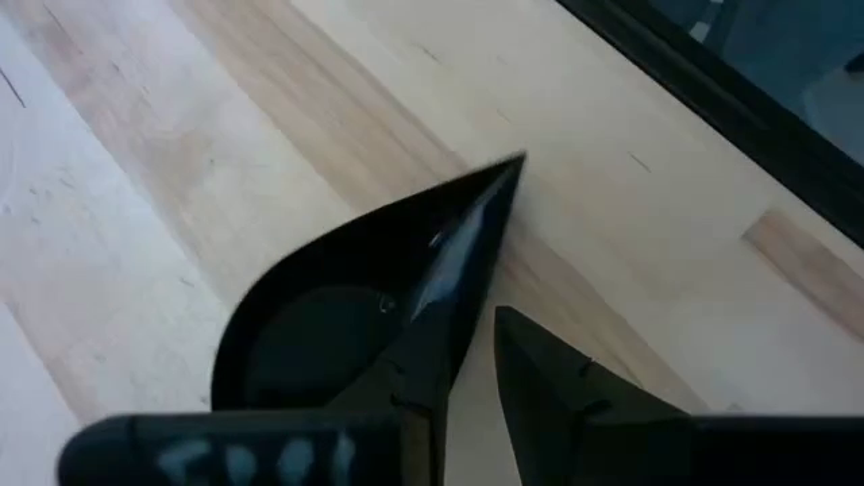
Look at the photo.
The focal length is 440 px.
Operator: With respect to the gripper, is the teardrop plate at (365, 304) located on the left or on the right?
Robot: left
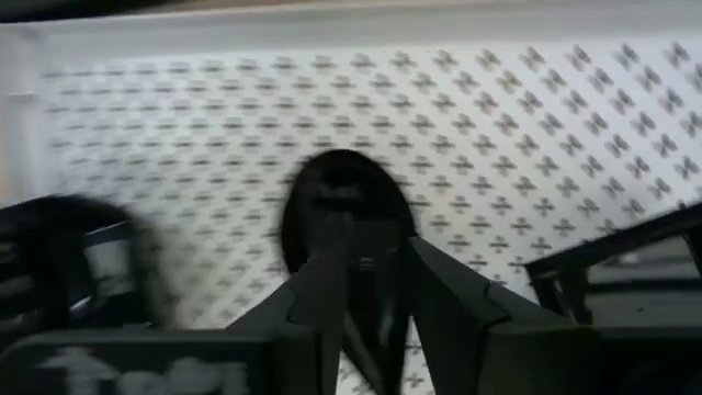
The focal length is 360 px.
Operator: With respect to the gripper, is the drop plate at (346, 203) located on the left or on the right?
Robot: left
